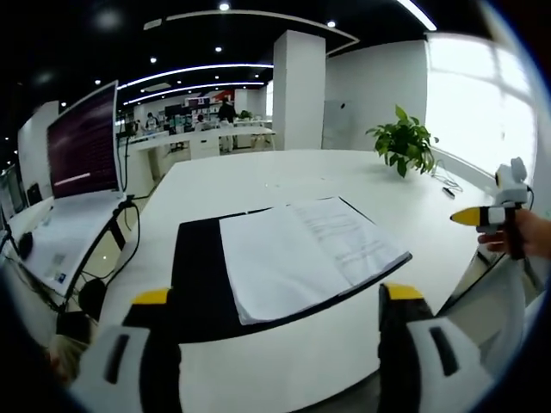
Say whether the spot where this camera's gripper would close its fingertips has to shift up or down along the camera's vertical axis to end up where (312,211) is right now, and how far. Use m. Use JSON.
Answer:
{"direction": "up", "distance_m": 0.045}

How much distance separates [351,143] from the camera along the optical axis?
3.078 metres

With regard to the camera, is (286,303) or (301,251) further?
(301,251)

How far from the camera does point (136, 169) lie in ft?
6.188

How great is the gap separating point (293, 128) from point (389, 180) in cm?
236.3

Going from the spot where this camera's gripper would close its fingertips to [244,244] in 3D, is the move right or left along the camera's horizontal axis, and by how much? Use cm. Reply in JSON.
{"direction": "left", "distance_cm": 7.4}

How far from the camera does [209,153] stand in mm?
2230

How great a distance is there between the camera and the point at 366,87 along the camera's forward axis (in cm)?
242.8

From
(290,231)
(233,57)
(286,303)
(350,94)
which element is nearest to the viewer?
(286,303)

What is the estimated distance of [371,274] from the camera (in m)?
0.281

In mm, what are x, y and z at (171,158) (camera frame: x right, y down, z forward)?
(-2681, -1206, 3922)

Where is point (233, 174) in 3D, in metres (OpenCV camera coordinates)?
(-0.190, -0.139, 0.763)

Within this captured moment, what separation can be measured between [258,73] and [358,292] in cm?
723.7

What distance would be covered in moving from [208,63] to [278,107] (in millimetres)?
2955

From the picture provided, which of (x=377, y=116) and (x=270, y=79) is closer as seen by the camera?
(x=377, y=116)

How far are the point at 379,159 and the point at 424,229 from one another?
92.1 cm

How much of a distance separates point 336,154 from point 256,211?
891 millimetres

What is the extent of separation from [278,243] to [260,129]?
269.6cm

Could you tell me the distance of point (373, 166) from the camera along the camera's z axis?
3.176 ft

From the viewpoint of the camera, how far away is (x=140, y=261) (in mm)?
303

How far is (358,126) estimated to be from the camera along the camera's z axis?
282.7 cm

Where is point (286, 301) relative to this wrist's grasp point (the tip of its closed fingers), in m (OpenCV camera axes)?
(0.010, 0.089, 0.137)

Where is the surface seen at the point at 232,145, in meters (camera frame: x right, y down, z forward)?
(-1.220, -1.654, 4.662)

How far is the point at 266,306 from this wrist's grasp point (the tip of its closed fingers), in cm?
16.1

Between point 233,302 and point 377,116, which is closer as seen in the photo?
point 233,302

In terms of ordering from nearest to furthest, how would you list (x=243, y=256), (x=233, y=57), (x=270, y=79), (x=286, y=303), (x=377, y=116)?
(x=286, y=303) → (x=243, y=256) → (x=377, y=116) → (x=233, y=57) → (x=270, y=79)

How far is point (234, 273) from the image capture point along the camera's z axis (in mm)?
303
